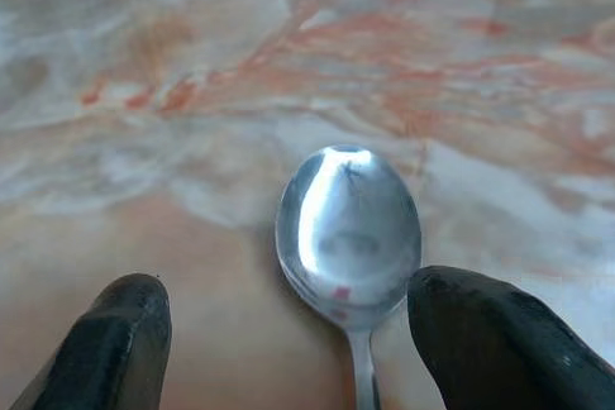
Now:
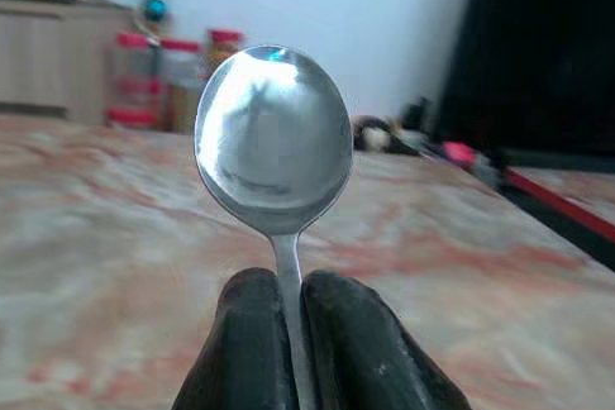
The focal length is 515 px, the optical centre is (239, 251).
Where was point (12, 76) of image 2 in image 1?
out of view
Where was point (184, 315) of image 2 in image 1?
[248, 28]
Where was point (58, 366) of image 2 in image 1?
[112, 87]
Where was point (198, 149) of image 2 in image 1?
moved
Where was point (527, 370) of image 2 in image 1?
out of view
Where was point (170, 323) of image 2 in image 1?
[233, 36]
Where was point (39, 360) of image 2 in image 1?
[91, 84]
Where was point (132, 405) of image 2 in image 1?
[200, 112]
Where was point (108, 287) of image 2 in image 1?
[157, 15]
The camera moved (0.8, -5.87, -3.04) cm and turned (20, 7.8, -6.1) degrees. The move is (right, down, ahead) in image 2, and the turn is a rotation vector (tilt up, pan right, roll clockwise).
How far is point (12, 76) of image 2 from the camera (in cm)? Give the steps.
Same point in image 1: out of view, so can't triangulate
Estimated depth ~ 85.8 cm
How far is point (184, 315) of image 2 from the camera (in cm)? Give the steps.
Same point in image 1: (248, 28)
Lens distortion: small
Without the rotation = (248, 28) rotated by (-20, -7.8, 6.1) degrees = (192, 218)
Disparity in y = 218 - 315 = -97 px
Pixels from centre = 218 - 251 = -33 px
Depth = (focal length * move down - pixels from centre * move ahead) / disparity = (515 * (-5.87) - (-33) * (-3.04)) / (-97) = (-3023.05 - 100.32) / (-97) = -3123.37 / (-97) = 32.2 cm
